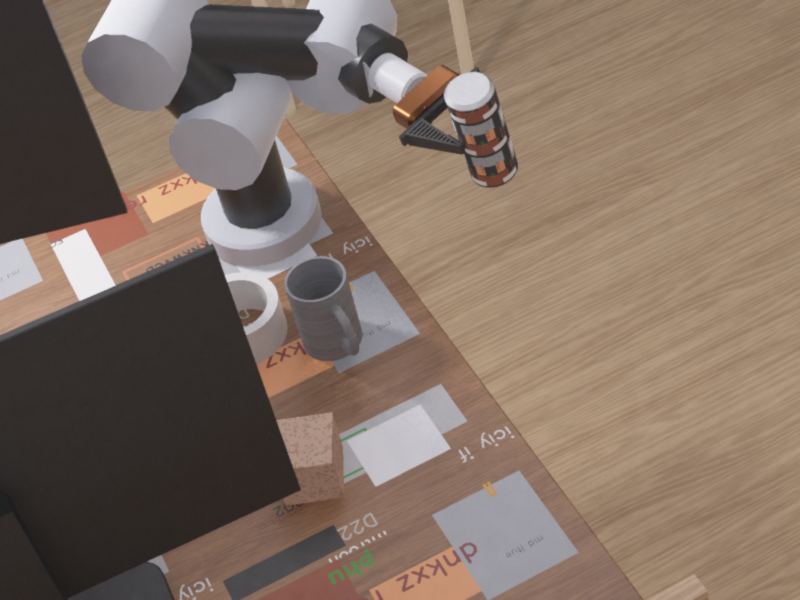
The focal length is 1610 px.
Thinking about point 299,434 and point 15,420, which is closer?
point 15,420

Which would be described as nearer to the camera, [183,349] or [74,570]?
[183,349]

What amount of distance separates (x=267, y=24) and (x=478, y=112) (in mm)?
272

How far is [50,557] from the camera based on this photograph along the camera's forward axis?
1.404m

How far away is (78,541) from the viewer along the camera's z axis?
1406 mm

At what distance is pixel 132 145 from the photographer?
3.378 metres

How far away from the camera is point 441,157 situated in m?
3.190

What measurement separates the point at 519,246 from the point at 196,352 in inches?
67.58

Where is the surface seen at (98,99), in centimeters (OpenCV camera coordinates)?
(-65.6, -43.6, 350.5)

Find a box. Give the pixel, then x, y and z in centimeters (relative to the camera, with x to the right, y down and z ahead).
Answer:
[314, 457], at (-8.4, 15.5, 158.2)

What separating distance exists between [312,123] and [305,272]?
1636 mm

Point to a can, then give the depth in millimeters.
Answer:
[481, 129], 1669 millimeters

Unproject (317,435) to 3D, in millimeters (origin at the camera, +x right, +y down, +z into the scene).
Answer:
(-82, 135, 1601)

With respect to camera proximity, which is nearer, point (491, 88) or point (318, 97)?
point (491, 88)

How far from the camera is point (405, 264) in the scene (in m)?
3.004

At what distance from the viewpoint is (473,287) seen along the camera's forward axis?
9.627ft

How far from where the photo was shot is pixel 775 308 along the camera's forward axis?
9.123ft

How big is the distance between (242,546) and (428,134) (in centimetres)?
47.5

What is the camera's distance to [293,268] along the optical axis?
1.715 m
